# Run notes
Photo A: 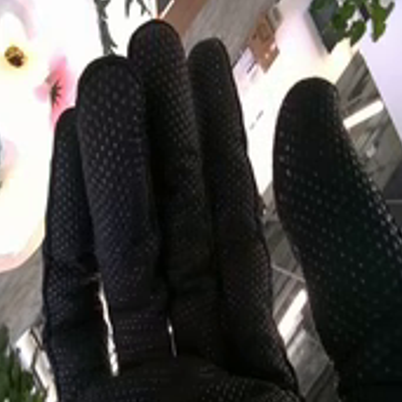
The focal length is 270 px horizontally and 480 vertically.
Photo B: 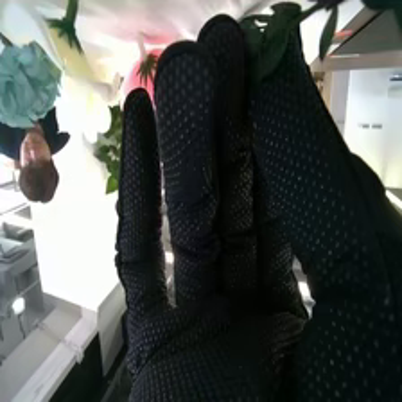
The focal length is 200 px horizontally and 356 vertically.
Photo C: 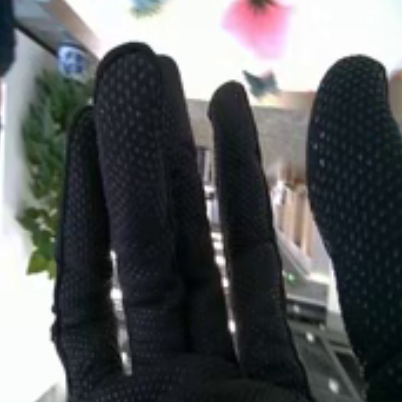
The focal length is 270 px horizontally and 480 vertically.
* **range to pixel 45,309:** 3040 mm
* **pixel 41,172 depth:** 2834 mm
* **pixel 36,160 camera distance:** 2836 mm
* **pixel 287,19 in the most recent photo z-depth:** 201 mm
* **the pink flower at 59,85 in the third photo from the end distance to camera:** 280 mm
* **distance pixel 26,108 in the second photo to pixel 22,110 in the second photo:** 2 mm
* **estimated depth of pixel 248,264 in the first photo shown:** 92 mm
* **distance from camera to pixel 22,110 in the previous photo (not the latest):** 118 mm
